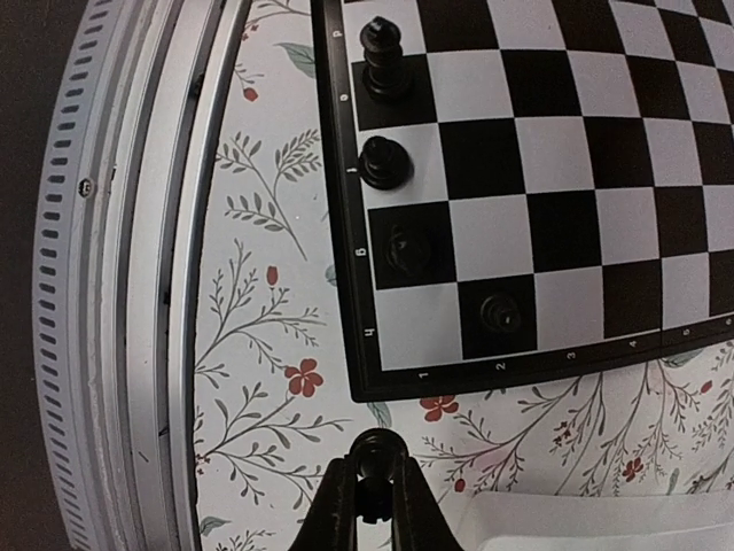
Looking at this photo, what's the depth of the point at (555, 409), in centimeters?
approximately 16.4 centimetres

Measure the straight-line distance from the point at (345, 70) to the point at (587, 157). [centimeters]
approximately 10.6 centimetres

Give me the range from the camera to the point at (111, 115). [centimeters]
approximately 17.3 centimetres

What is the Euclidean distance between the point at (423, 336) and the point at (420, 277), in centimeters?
approximately 2.4 centimetres

